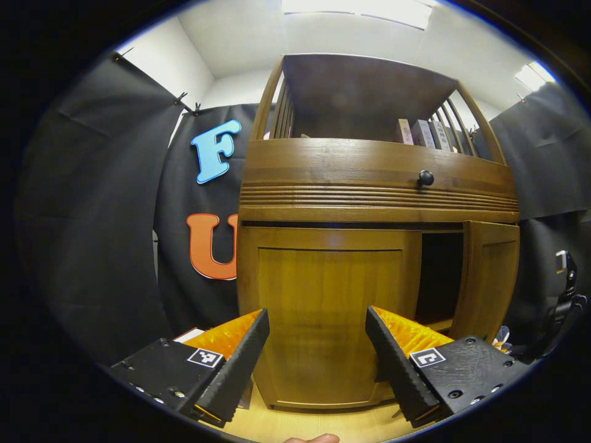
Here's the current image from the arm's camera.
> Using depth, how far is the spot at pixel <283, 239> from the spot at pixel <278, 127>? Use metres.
0.352 m
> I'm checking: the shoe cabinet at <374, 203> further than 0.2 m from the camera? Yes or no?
Yes
